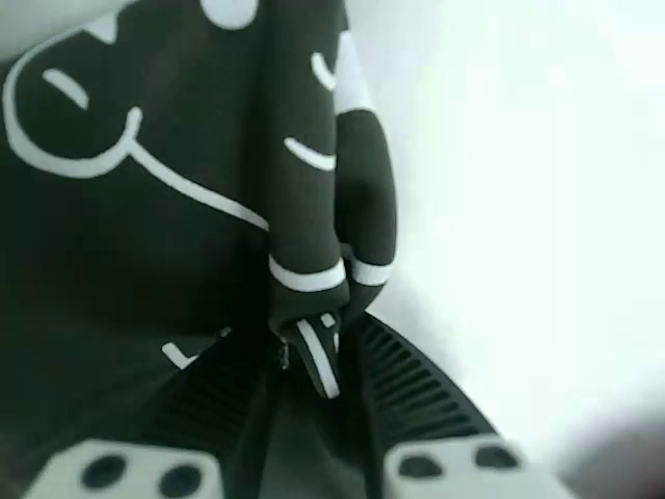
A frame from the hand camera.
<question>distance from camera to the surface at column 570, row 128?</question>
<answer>~10.0 centimeters</answer>
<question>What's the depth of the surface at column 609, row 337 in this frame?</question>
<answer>~12.4 centimeters</answer>
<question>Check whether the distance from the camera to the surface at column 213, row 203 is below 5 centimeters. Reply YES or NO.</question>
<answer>NO</answer>
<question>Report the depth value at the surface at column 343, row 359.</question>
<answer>~11.6 centimeters</answer>
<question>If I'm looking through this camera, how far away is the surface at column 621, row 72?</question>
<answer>~9.5 centimeters</answer>
